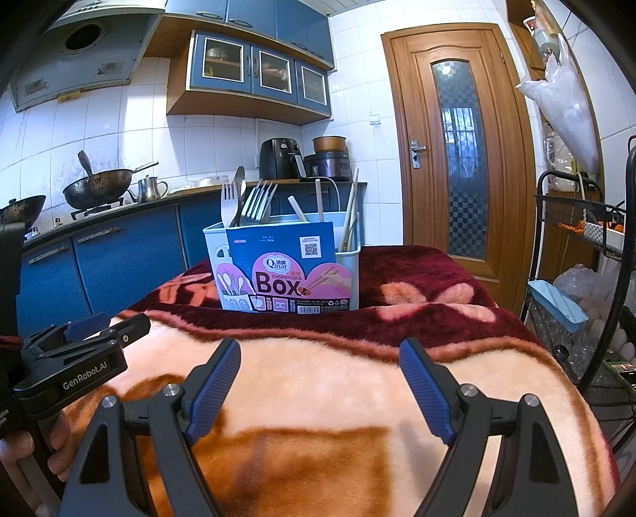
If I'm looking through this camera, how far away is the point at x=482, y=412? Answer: around 5.7 cm
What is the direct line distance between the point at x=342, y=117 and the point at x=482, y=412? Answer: around 186.3 cm
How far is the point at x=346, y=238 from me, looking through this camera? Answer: around 30.0 cm
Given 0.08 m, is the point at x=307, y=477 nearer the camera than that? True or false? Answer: false
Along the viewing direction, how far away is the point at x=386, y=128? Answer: around 133.8 cm
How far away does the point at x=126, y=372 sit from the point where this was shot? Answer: around 17.9 cm
